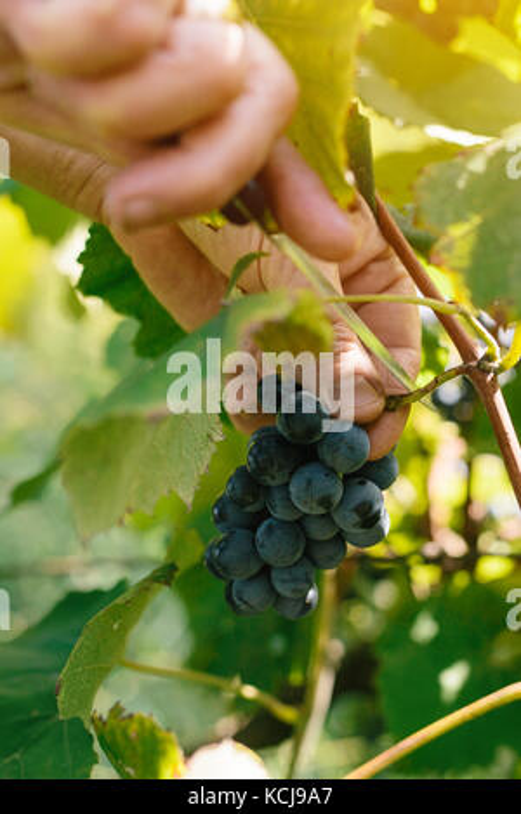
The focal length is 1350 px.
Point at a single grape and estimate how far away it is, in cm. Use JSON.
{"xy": [358, 505], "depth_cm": 45.3}
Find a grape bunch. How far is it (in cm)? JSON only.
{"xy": [296, 511], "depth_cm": 45.9}
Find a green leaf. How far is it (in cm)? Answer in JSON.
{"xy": [146, 431], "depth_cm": 36.9}
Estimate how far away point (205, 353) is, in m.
0.374
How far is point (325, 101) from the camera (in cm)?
36.8
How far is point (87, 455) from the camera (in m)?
0.360
